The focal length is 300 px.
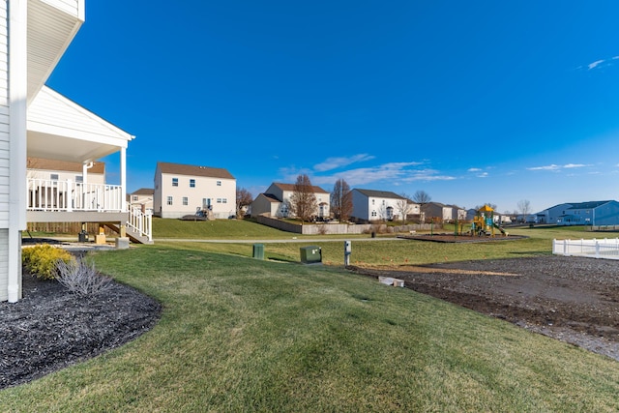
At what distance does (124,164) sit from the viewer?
10.6m

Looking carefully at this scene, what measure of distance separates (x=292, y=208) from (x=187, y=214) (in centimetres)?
1728

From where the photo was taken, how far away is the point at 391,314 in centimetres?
511

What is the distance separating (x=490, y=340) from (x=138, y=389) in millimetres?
4535

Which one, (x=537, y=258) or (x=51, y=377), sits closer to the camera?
(x=51, y=377)

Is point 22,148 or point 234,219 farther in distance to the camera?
point 234,219

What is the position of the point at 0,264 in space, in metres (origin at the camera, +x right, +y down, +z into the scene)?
(-5.07, 0.95, 4.96)

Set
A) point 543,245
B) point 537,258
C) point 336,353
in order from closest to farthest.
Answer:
point 336,353 → point 537,258 → point 543,245

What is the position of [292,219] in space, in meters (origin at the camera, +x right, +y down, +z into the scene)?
(-2.81, 2.09, 50.25)

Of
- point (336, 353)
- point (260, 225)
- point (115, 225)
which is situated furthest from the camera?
point (260, 225)

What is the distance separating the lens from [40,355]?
313cm

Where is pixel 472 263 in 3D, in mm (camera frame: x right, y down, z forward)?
(7917, 2772, 14711)

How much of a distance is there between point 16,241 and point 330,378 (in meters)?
5.75

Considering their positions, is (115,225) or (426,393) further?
(115,225)

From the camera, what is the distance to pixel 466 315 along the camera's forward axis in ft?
19.1

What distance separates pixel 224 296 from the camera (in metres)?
5.52

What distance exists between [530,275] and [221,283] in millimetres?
11482

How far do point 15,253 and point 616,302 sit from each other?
43.2 feet

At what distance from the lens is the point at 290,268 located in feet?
31.2

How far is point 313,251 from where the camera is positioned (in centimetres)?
1308

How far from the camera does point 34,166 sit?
2409cm

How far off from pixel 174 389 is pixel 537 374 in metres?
3.92

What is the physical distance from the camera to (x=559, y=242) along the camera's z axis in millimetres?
18172
